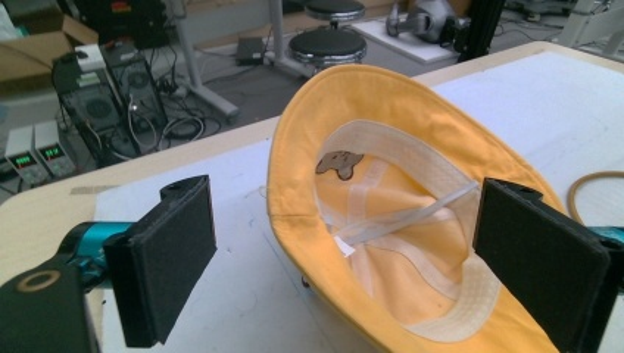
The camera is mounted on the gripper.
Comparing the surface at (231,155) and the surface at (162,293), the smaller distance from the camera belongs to the surface at (162,293).
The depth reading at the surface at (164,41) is 239.2cm.
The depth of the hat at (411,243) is 27.1cm.
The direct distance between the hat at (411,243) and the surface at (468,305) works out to 7.0cm.
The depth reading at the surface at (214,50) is 232.0cm.
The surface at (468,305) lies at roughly 21.0cm from the camera.
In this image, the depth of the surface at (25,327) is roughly 4.8cm.
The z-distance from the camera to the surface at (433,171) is 27.1cm.
